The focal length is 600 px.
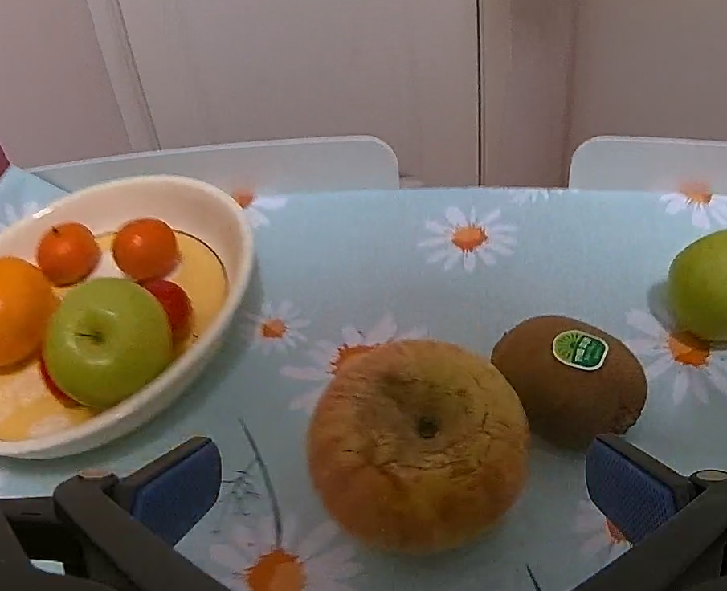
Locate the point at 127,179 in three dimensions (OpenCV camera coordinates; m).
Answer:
(-0.149, -0.073, 0.352)

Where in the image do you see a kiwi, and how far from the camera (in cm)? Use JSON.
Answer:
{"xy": [570, 381], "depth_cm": 20.6}

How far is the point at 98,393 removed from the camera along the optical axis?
0.708 ft

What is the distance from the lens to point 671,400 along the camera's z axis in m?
0.23

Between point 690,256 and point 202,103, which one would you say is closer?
point 690,256

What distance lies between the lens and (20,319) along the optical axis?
265 millimetres

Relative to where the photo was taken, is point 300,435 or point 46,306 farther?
point 46,306

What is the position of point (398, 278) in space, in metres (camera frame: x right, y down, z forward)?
(0.018, -0.009, 0.310)

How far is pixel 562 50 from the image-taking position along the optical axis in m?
1.10

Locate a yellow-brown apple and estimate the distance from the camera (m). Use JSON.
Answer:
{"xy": [418, 446], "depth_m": 0.170}

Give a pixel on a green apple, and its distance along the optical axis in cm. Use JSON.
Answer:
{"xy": [107, 341], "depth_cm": 21.6}

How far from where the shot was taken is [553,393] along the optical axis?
0.684 ft

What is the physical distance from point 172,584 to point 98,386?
0.17 meters

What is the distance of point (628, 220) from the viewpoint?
32.0 centimetres

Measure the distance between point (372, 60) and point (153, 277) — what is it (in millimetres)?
994

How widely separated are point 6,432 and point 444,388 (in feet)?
0.70

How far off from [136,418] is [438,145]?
116.9 cm

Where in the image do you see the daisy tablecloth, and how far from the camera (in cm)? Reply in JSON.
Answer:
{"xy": [492, 265], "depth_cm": 30.8}

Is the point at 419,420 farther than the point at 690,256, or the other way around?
the point at 690,256

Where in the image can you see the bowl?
(231, 277)

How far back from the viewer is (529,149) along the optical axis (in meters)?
1.29

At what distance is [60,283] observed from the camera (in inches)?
12.67
